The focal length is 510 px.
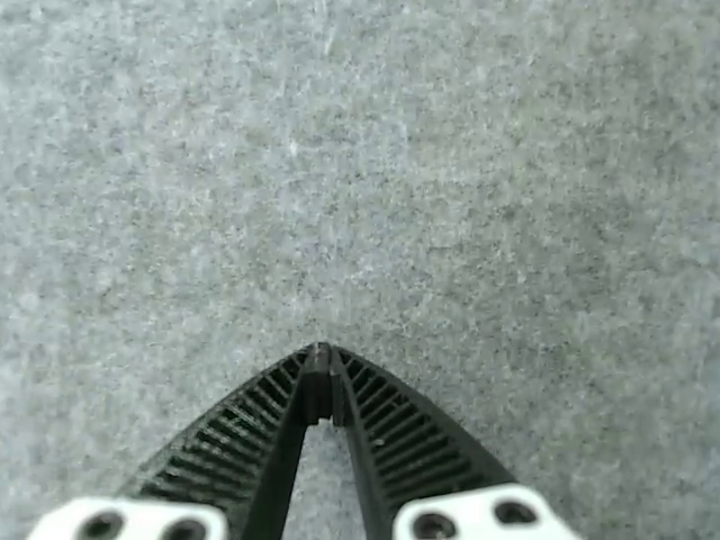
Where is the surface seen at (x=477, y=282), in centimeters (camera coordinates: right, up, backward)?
(3.4, -0.5, -13.4)

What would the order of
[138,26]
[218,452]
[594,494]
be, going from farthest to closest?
1. [138,26]
2. [594,494]
3. [218,452]

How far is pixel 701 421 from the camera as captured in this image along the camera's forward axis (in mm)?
128

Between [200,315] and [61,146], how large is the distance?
0.06m

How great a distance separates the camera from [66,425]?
13.6 centimetres

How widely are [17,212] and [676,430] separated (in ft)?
0.60

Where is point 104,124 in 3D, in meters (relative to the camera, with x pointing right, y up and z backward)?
(-0.069, 0.040, -0.146)

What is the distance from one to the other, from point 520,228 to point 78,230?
12.0 centimetres

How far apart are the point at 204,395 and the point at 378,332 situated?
0.160 feet

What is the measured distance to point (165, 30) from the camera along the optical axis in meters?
0.15

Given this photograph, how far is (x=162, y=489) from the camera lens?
80mm

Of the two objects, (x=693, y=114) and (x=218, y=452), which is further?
(x=693, y=114)

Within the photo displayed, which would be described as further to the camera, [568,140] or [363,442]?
[568,140]

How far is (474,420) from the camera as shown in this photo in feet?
0.43

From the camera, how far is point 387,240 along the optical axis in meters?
0.14

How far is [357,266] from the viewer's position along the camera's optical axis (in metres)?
0.14

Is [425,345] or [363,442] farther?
[425,345]

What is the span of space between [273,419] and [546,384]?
0.07m

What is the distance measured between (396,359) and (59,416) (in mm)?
91

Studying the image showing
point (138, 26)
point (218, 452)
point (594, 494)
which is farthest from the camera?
point (138, 26)

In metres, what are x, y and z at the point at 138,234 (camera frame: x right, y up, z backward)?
(-0.058, 0.008, -0.141)

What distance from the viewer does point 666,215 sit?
5.25 inches

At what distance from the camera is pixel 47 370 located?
0.453 feet
